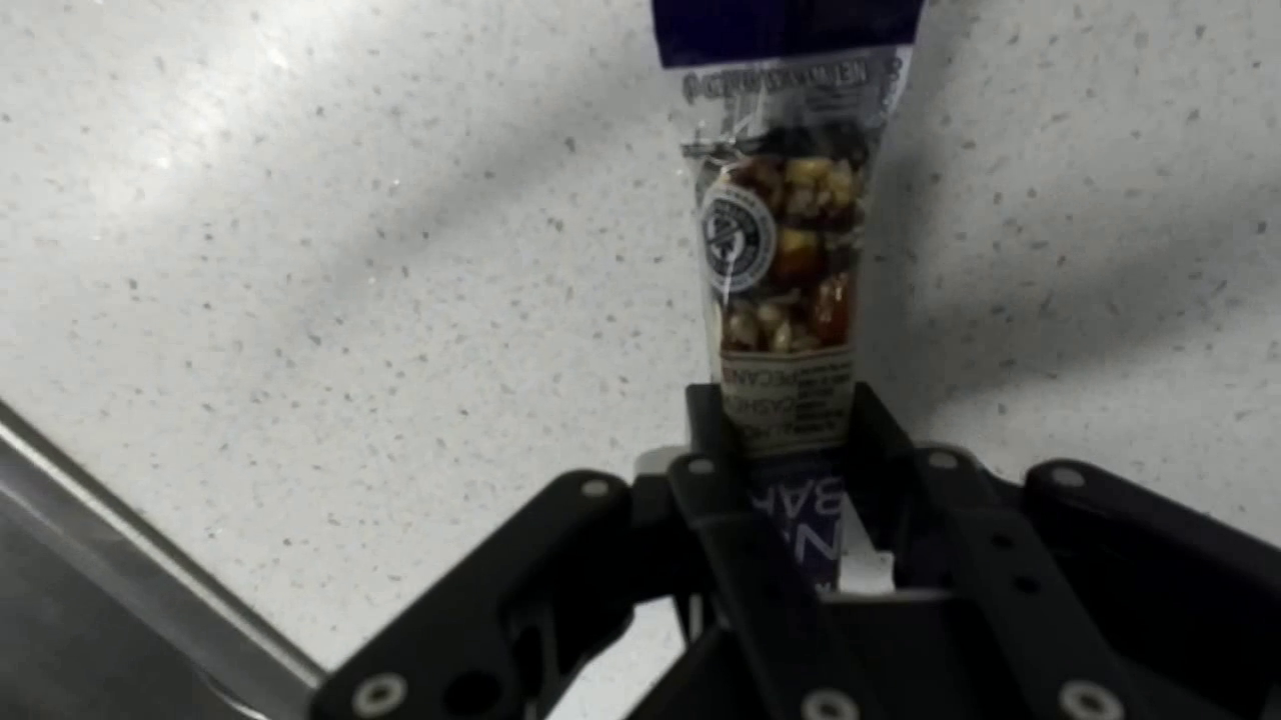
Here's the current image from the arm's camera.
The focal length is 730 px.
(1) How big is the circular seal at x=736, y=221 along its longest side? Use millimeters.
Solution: It measures roughly 19 mm.
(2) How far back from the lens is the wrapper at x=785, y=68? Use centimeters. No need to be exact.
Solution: About 12 cm.
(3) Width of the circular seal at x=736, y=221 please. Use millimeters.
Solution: About 13 mm.
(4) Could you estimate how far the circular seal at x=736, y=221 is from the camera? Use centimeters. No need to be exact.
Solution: Around 13 cm.
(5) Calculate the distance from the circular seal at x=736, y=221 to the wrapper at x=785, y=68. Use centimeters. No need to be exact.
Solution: I'd say 3 cm.
